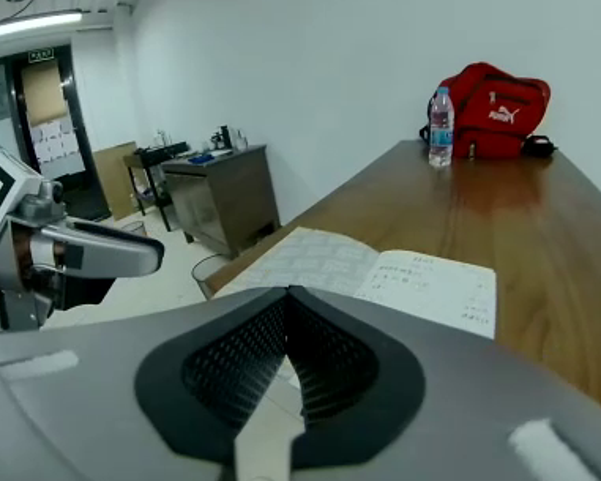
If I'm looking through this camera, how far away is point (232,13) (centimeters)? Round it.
About 105 centimeters from the camera.

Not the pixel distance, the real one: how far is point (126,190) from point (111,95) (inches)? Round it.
It comes to 55 inches.

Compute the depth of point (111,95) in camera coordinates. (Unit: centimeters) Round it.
I'd estimate 237 centimeters.

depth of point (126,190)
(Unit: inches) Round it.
115 inches, roughly.

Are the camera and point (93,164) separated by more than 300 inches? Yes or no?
no

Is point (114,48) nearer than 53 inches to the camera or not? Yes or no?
no

